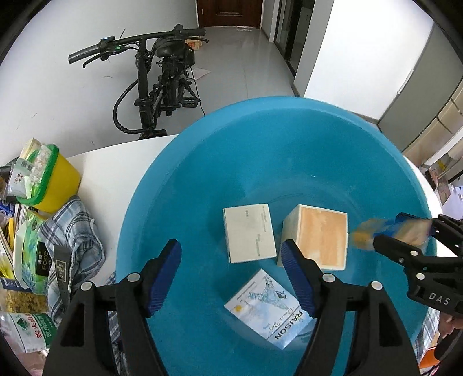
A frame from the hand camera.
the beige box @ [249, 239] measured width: 4.2 cm
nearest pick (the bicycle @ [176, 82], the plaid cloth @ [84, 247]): The plaid cloth
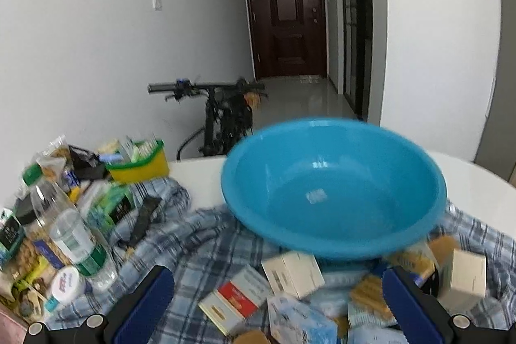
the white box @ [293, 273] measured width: 6.1 cm
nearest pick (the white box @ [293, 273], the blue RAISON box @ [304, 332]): The blue RAISON box
